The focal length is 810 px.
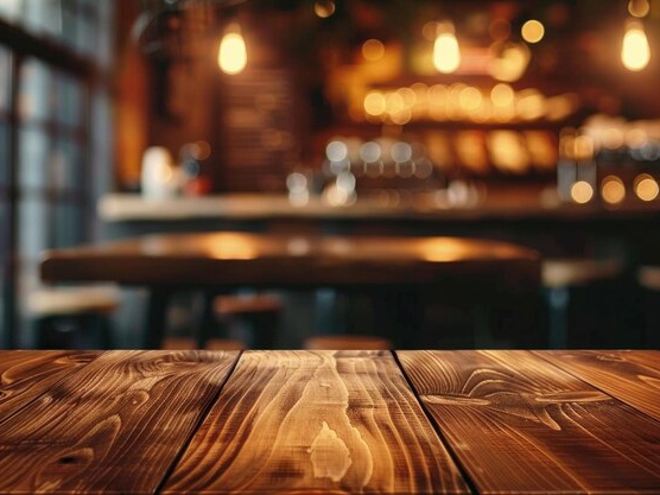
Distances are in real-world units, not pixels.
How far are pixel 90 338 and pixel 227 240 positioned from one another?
3.81ft

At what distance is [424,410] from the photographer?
2.80 ft

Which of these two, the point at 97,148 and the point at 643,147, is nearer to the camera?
the point at 97,148

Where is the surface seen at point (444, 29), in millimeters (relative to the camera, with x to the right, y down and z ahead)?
(666, -1270, 4707)

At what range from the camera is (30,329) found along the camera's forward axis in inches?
166

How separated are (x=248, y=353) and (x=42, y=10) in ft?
12.1

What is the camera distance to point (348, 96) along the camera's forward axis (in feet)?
22.9

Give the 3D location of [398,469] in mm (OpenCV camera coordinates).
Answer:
(56, 181, 659)

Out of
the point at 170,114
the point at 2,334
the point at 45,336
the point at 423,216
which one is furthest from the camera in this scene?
the point at 170,114

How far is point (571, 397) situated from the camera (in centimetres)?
92

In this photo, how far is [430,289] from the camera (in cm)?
232

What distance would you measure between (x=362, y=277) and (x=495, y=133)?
16.4 ft

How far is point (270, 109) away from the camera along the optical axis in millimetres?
7038

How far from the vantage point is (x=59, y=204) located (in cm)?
472

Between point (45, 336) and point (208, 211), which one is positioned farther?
point (208, 211)

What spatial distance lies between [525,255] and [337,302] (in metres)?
1.37

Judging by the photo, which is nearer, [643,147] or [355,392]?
[355,392]

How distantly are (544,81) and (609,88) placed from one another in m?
0.56

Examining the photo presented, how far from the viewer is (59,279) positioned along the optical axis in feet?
7.78

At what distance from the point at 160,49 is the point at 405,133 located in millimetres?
3717

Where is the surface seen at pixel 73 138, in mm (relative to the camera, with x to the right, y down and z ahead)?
(-1538, -654, 4874)

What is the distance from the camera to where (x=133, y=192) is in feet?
17.2

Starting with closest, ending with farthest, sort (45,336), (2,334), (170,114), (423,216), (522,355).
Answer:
(522,355), (45,336), (2,334), (423,216), (170,114)
